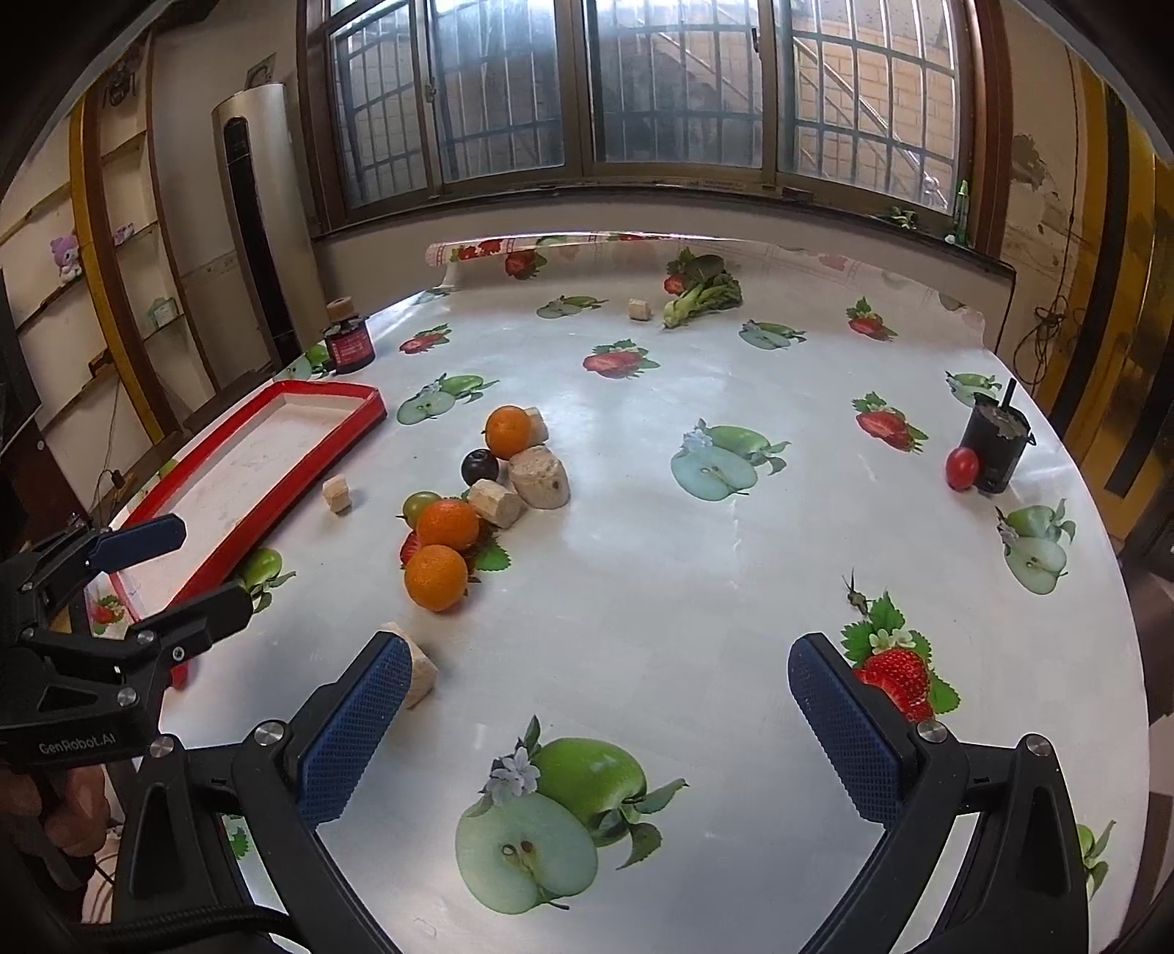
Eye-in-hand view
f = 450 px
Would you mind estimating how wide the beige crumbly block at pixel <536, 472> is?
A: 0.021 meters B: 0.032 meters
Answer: B: 0.032 meters
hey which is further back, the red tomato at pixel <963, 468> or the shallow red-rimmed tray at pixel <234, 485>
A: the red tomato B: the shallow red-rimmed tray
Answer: B: the shallow red-rimmed tray
